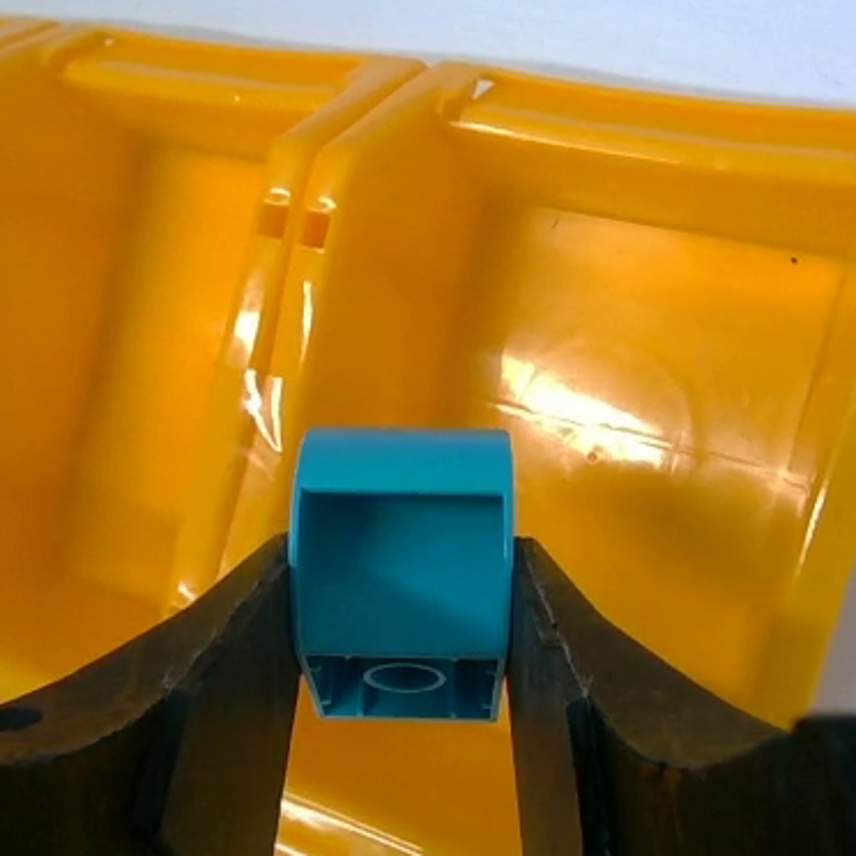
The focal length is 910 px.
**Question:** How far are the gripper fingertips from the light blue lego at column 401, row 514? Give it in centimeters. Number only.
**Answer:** 2

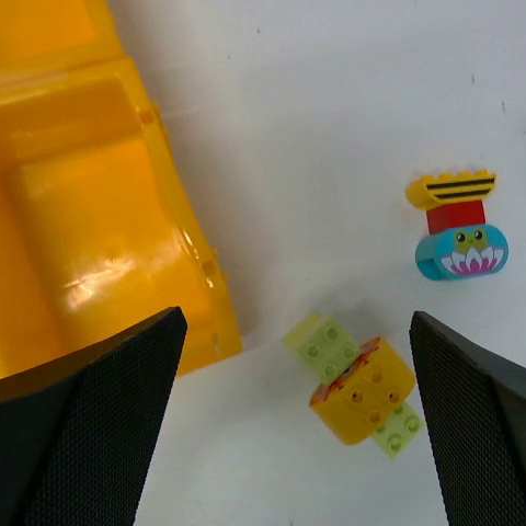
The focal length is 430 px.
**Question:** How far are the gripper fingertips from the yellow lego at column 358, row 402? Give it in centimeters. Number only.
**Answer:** 12

